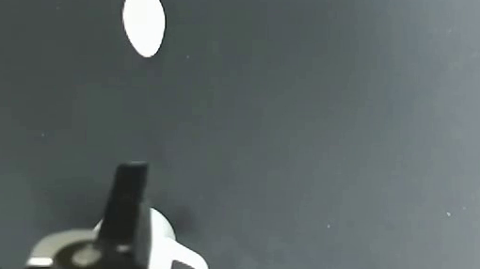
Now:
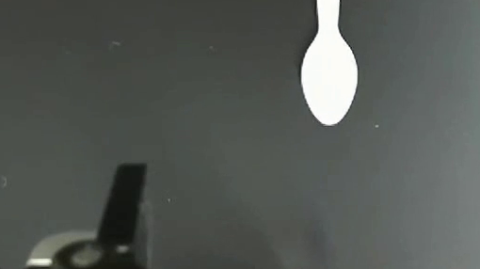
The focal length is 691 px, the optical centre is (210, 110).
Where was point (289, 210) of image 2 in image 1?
[135, 134]
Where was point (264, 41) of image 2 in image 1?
[95, 0]
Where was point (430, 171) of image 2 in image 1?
[233, 90]
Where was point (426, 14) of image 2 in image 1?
out of view
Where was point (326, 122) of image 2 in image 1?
[148, 58]
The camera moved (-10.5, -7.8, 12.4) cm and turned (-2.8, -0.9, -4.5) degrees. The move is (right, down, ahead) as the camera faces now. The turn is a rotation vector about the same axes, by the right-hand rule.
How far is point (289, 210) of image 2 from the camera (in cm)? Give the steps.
Same point in image 1: (135, 134)
Lens distortion: small
With the camera's turn undone = (135, 134) rotated by (2.8, 0.9, 4.5) degrees = (146, 95)
Shift in x = 146 - 289 = -143 px
Pixels from centre = 146 - 210 = -64 px
Depth = (focal length * move right - pixels from centre * move ahead) / shift = (691 * (-10.5) - (-64) * 12.4) / (-143) = (-7255.5 - (-793.6)) / (-143) = -6461.9 / (-143) = 45.2 cm
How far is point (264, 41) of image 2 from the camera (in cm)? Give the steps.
Same point in image 1: (95, 0)
Lens distortion: small
With the camera's turn undone = (95, 0) rotated by (2.8, 0.9, 4.5) degrees = (115, -43)
Shift in x = 115 - 264 = -149 px
Pixels from centre = 115 - 210 = -95 px
Depth = (focal length * move right - pixels from centre * move ahead) / shift = (691 * (-10.5) - (-95) * 12.4) / (-149) = (-7255.5 - (-1178)) / (-149) = -6077.5 / (-149) = 40.8 cm
